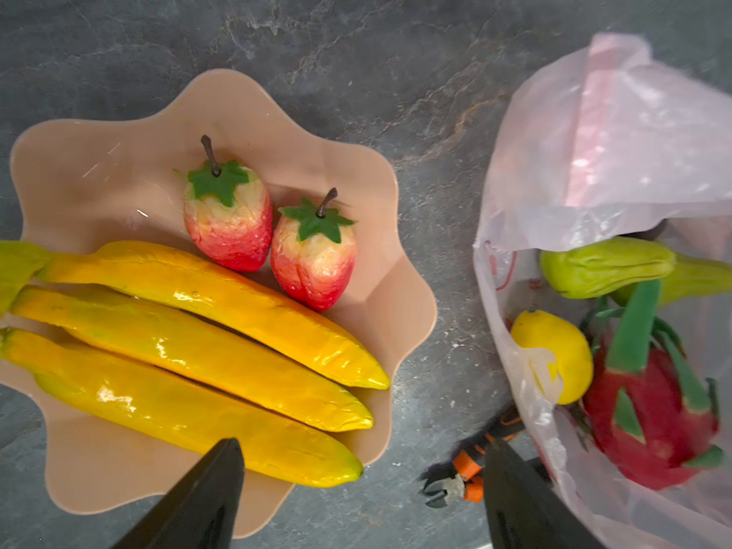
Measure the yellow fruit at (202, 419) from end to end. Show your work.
True size: about 18.9 cm
Endpoints: (3, 347), (358, 476)
Apparent size = sqrt((358 - 3)^2 + (476 - 347)^2) = 378 px
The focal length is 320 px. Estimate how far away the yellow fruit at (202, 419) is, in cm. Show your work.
Depth = focal length * true size / apparent size = 320 * 18.9 / 378 = 16.0 cm
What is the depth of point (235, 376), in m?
0.205
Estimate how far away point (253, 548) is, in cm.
27.6
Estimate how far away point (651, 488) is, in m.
0.297
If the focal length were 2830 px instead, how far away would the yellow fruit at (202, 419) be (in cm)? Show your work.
Depth = focal length * true size / apparent size = 2830 * 18.9 / 378 = 141.5 cm
